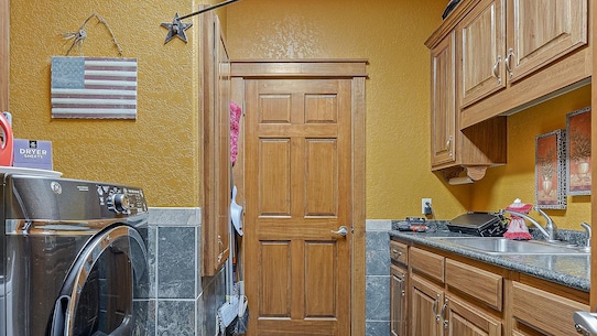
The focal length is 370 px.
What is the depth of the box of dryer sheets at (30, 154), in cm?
138.4
